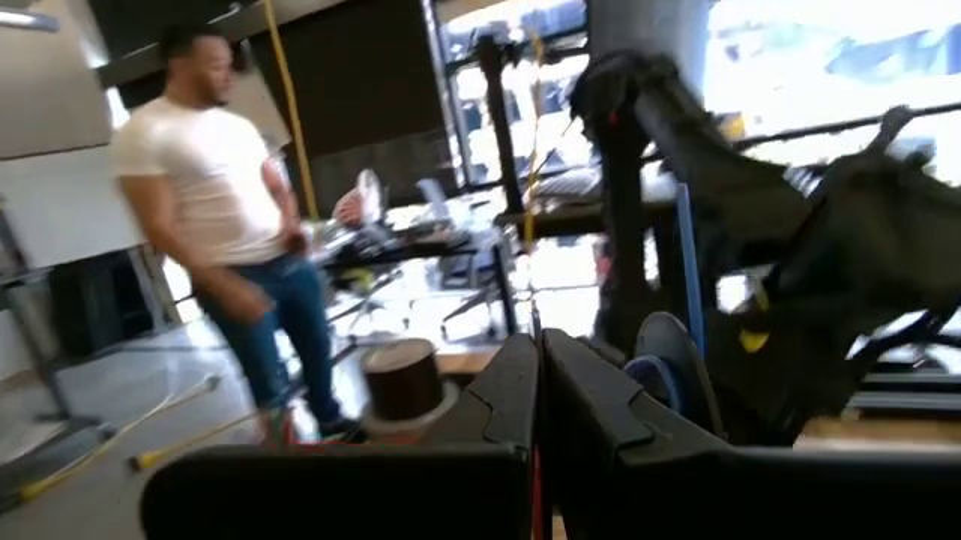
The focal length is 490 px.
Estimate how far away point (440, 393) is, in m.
0.650
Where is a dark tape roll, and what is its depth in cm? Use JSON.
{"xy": [401, 374], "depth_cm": 61.4}
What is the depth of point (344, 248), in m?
2.483
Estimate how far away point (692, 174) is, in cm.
33.8
